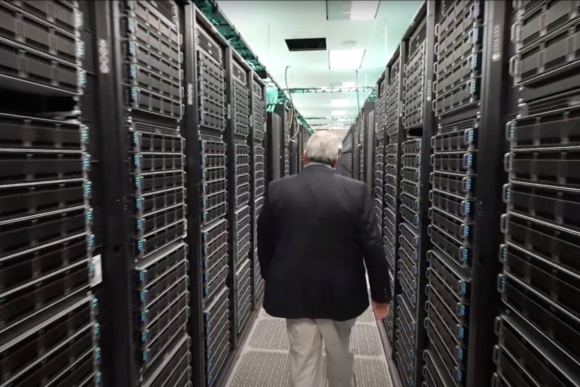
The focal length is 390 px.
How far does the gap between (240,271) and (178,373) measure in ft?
4.38

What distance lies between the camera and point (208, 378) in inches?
94.6

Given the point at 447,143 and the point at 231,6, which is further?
the point at 231,6

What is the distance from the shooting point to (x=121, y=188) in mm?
1434

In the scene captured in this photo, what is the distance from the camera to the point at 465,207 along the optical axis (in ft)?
5.00

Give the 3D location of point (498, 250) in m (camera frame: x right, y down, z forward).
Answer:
(0.74, 0.20, 1.38)

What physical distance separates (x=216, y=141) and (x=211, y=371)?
4.90 feet

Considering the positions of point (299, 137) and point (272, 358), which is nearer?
point (272, 358)

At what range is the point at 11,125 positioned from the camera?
979 millimetres

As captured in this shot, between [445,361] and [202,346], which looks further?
[202,346]

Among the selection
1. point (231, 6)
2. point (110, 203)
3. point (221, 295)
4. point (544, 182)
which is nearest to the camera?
point (544, 182)

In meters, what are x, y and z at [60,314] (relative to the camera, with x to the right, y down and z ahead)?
(-0.68, 0.36, 1.16)

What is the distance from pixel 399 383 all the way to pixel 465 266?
60.8 inches

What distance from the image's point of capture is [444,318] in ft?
5.87

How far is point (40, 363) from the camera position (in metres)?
1.09

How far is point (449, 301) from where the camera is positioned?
171 cm

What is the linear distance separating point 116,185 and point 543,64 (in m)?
1.41

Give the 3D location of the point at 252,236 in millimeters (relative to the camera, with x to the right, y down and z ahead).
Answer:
(-364, 416, 3787)

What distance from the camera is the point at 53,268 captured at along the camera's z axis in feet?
3.76

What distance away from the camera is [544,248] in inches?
42.0

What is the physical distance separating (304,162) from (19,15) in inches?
55.3

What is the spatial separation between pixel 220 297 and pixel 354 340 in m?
1.43

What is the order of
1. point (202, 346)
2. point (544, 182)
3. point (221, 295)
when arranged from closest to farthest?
point (544, 182) < point (202, 346) < point (221, 295)
